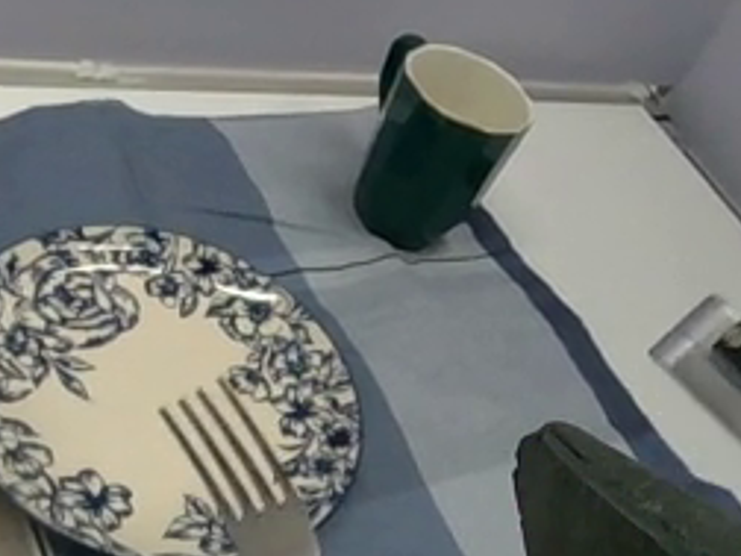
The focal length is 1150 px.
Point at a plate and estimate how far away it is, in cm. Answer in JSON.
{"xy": [83, 328], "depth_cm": 59.5}
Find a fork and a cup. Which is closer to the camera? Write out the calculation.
Fork: pixel (216, 430), depth ≈ 58.0 cm
Cup: pixel (457, 113), depth ≈ 70.1 cm
Compare the depths: 58.0 < 70.1
Closer to the camera: fork
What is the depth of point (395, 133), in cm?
69.0
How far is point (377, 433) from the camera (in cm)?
61.6
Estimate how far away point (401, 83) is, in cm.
67.7
